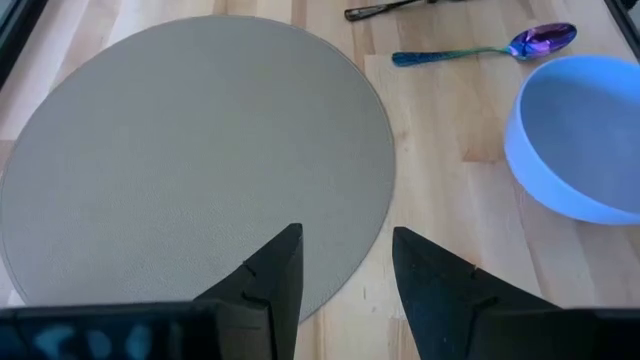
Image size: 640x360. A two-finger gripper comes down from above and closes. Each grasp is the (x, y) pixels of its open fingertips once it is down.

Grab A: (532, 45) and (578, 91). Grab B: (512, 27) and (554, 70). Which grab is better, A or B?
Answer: B

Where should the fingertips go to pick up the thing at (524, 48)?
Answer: [[532, 24], [559, 69]]

